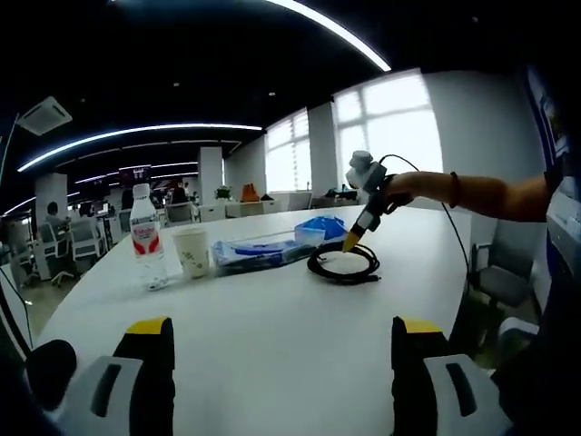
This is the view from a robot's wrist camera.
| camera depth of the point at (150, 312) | 19.3cm |
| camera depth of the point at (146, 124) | 284.7cm |
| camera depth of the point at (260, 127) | 462.9cm |
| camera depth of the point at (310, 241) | 48.9cm |
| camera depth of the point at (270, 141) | 476.3cm |
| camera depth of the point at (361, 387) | 10.0cm |
